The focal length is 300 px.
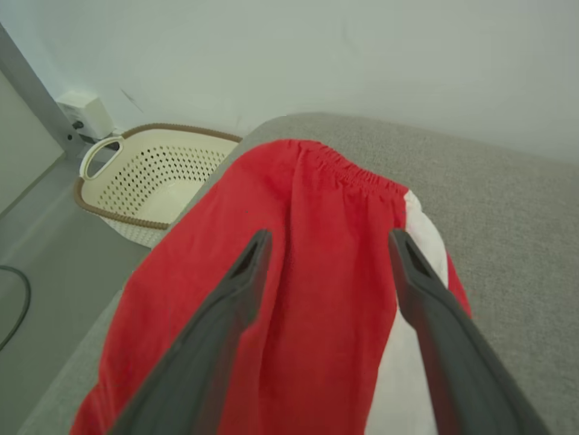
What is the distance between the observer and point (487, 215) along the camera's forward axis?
18.2 cm

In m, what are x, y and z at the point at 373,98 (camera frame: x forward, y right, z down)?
(0.382, 0.111, -0.160)

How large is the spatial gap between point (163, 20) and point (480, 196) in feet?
1.519

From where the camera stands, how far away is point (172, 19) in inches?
16.14

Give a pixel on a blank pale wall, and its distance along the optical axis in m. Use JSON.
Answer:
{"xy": [421, 60], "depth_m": 0.325}

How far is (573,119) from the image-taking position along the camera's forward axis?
300 millimetres

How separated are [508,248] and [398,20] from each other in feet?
0.907

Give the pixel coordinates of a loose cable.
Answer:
(28, 299)

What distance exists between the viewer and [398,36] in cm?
31.7

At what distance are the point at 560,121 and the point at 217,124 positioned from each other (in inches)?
19.54

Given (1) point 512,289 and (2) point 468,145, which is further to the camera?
(2) point 468,145

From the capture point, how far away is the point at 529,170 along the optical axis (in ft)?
0.715

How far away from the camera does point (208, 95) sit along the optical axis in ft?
1.584

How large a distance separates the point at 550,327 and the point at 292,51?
38.9 cm

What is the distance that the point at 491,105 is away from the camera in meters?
0.328

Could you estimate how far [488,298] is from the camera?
0.481 ft

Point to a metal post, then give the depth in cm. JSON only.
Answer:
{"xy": [18, 79], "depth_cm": 55.7}

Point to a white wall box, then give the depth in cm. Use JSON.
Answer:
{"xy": [85, 112], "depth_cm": 58.9}

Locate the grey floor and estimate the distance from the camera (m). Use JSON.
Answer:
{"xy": [29, 241], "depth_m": 0.640}

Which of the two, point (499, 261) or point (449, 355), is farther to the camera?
point (499, 261)

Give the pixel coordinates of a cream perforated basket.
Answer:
(96,208)

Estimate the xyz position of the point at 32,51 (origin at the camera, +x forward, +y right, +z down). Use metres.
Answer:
(0.534, -0.450, -0.291)

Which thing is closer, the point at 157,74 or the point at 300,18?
the point at 300,18
